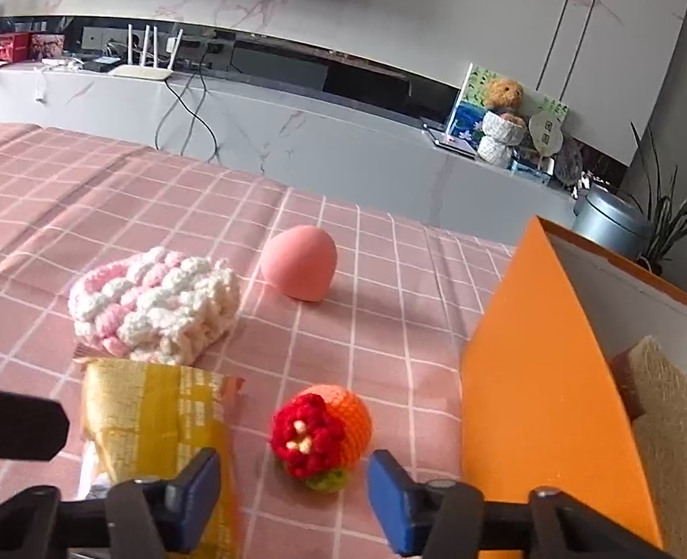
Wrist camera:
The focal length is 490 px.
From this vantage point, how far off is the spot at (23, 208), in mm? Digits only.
353

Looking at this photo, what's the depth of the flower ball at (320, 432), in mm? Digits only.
191

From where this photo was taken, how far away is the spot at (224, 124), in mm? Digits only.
1431

